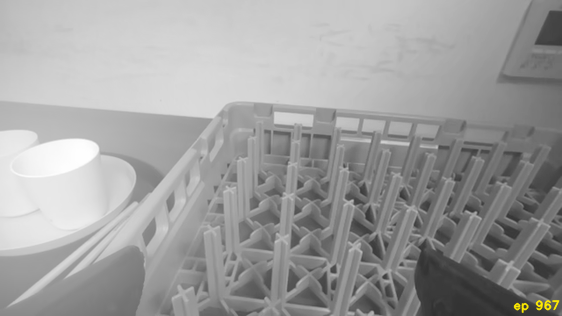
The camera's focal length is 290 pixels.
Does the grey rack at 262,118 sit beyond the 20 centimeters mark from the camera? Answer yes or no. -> Yes
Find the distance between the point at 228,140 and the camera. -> By my estimate, the point at 228,140 is 42.0 centimeters from the camera.
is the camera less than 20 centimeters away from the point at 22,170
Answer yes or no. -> No
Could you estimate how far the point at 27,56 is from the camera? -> Seen from the camera, the point at 27,56 lies at a depth of 62.6 centimeters.
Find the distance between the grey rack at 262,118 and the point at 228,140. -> Straight-line distance, the grey rack at 262,118 to the point at 228,140: 6.3 centimeters.
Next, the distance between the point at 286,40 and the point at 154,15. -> The point at 286,40 and the point at 154,15 are 26.2 centimeters apart.
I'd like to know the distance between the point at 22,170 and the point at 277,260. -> The distance of the point at 22,170 from the point at 277,260 is about 27.7 centimeters.
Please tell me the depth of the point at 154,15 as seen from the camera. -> In camera coordinates, the point at 154,15 has a depth of 55.1 centimeters.
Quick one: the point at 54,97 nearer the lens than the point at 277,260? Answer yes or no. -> No
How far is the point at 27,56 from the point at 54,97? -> Taking depth into account, the point at 27,56 and the point at 54,97 are 9.6 centimeters apart.
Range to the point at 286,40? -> Looking through the camera, the point at 286,40 is about 54.2 centimeters away.
